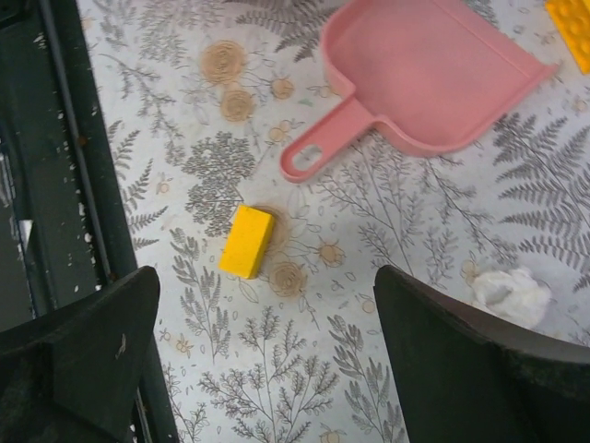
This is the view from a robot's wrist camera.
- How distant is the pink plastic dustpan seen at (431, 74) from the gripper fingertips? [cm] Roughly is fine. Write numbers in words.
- Twenty-five centimetres.
